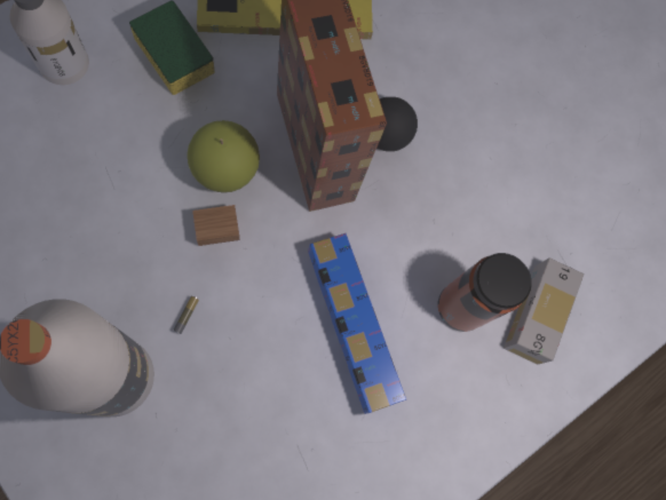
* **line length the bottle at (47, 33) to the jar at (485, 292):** 54 centimetres.
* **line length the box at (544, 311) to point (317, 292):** 26 centimetres.
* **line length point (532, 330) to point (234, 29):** 52 centimetres.
